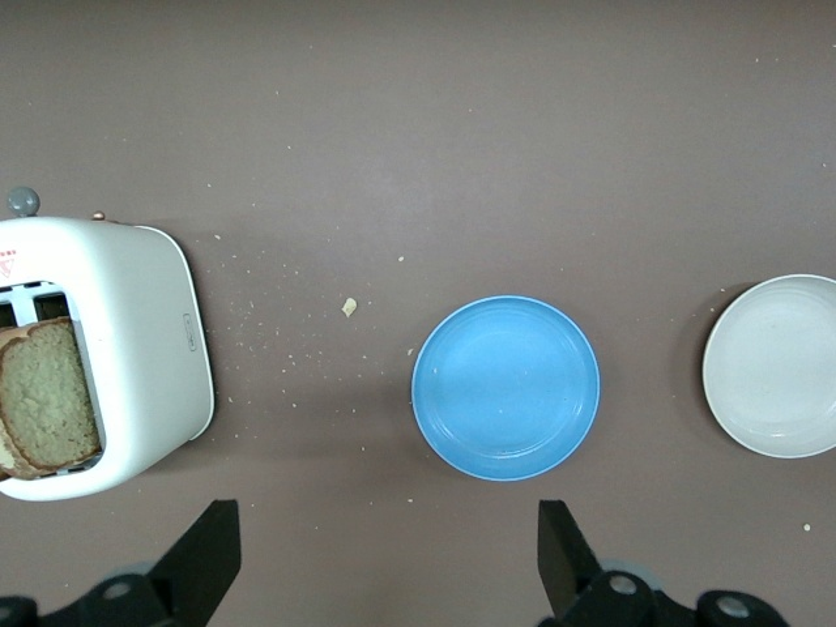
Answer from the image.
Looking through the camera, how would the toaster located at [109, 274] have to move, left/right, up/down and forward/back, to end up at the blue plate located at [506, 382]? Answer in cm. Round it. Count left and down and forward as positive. -34, 10, 16
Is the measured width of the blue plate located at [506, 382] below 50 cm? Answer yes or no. yes
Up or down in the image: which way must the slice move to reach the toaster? up
